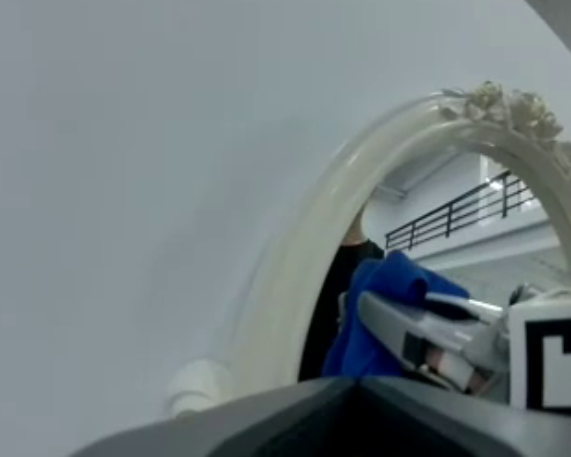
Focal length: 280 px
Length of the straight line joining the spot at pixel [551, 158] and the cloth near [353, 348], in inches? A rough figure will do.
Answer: 14 inches
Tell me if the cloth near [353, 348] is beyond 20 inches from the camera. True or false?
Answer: False
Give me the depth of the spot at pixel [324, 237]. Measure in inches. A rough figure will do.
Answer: 8 inches
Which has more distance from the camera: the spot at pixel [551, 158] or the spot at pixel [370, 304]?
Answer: The spot at pixel [551, 158]
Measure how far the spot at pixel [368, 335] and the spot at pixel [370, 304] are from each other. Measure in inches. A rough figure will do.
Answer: 1 inch
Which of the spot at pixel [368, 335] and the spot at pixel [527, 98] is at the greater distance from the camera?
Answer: The spot at pixel [527, 98]
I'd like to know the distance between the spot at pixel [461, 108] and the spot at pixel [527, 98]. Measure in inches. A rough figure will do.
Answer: 5 inches
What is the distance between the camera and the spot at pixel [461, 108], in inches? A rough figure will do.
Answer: 10 inches
